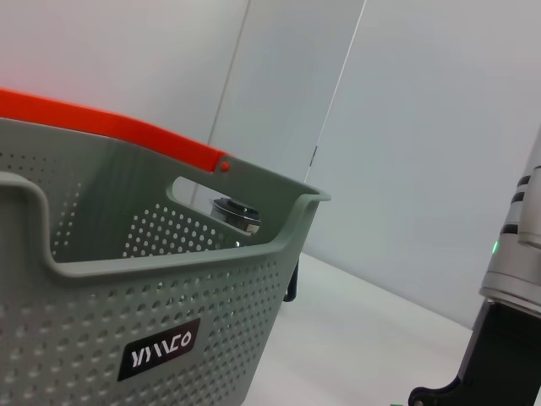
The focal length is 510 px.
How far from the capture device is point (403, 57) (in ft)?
3.041

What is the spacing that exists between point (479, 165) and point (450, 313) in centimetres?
25.8

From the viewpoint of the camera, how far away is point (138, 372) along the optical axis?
270 mm

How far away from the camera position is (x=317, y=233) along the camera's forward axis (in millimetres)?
1010

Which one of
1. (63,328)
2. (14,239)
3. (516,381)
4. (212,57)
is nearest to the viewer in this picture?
(14,239)

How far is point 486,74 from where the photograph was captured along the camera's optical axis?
2.835ft

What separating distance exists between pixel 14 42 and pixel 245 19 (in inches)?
12.37

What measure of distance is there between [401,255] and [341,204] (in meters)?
0.144

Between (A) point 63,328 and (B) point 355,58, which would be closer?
(A) point 63,328

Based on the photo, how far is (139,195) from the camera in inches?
20.53

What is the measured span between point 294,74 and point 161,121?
294mm

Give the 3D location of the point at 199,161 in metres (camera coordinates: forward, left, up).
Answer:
(0.499, 0.064, 0.044)

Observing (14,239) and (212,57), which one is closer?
(14,239)

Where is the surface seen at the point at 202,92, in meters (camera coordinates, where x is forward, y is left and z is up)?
(0.647, 0.079, 0.143)

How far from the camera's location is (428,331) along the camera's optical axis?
2.586ft

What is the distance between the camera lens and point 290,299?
65.6 cm

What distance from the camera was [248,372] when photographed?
40.4cm

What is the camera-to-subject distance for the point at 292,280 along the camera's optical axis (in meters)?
0.643

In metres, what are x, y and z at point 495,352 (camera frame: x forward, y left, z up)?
(0.350, -0.155, -0.098)

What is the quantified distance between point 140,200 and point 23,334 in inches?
12.72

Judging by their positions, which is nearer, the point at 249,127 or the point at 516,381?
the point at 516,381

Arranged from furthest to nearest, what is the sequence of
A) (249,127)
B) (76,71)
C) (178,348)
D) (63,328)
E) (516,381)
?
1. (249,127)
2. (76,71)
3. (516,381)
4. (178,348)
5. (63,328)

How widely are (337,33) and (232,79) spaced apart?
0.963 ft
